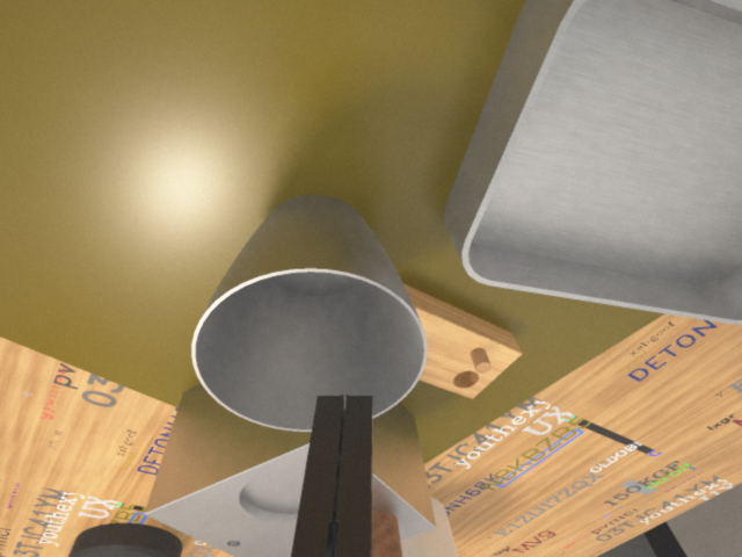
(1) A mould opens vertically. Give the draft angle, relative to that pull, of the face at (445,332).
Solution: approximately 90°
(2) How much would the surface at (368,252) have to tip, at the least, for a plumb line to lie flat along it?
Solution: approximately 8°
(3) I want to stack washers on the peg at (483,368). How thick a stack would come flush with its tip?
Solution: approximately 0.01 m
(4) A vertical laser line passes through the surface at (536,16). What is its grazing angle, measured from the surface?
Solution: approximately 0°
